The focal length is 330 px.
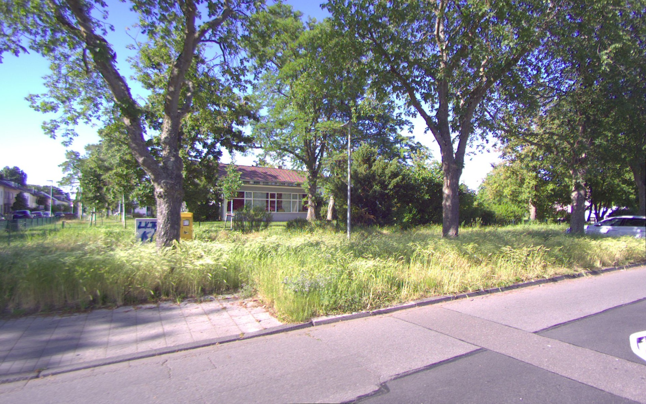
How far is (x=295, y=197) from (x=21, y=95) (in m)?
35.9

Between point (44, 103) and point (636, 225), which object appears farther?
point (636, 225)

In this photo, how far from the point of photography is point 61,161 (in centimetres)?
6199

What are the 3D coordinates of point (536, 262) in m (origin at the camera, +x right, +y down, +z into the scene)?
(5.33, 1.41, 8.36)

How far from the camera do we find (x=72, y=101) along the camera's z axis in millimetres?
8718

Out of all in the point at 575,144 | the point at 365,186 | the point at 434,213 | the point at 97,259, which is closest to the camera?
the point at 97,259

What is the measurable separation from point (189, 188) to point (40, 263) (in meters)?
10.4

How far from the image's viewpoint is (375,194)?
21.1 meters

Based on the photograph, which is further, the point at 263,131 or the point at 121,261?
the point at 263,131

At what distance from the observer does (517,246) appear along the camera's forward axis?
855 centimetres

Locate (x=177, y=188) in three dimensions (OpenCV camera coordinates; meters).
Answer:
(-2.94, -0.30, 6.58)

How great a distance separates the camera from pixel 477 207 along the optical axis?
2744 cm

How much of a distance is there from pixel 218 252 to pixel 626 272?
10019 millimetres

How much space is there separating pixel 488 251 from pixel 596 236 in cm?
635

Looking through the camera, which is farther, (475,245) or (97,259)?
(475,245)

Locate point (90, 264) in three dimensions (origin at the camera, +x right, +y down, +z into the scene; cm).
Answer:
(-417, 102, 589)

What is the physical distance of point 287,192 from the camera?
42.6m

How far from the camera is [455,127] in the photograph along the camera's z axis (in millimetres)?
11339

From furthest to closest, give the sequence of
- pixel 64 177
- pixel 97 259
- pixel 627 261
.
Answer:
pixel 64 177 > pixel 627 261 > pixel 97 259

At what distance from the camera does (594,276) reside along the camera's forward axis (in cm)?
807

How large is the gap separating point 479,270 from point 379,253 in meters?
2.13

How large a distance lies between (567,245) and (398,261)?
5.90 metres

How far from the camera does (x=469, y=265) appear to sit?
7.05 metres
